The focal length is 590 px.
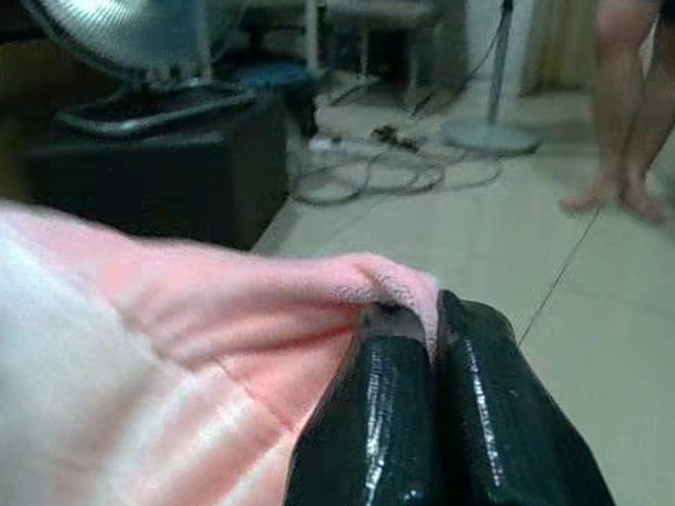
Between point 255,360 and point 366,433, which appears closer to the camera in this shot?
point 366,433

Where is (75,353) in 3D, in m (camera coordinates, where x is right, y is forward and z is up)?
(-0.055, 0.128, -0.022)

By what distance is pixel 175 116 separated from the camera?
1.144 metres

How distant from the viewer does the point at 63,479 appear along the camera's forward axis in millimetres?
113

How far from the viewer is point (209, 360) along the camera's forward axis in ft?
0.376

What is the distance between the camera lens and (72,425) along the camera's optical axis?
0.387 feet

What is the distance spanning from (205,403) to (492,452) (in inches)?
2.58

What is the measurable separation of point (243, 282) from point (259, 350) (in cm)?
1.4

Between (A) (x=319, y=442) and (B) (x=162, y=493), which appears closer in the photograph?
(A) (x=319, y=442)

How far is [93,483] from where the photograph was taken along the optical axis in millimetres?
110

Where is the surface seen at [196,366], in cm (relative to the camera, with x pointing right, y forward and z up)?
(-2.7, 11.5, -2.2)

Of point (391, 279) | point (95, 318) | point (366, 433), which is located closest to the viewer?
point (366, 433)

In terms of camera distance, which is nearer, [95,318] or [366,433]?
[366,433]

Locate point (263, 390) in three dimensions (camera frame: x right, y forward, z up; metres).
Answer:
(-0.014, 0.110, -0.026)

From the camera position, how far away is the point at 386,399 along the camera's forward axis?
6.4 cm

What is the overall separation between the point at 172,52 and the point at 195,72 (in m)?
0.154

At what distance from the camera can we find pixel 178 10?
1.136m

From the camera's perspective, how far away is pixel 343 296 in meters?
0.104

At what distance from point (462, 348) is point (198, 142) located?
3.574 feet

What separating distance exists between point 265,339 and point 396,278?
3.2 cm

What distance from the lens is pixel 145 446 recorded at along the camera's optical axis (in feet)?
0.359

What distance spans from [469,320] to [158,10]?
1.186m

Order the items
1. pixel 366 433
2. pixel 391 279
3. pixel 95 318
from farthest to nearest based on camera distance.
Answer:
1. pixel 95 318
2. pixel 391 279
3. pixel 366 433
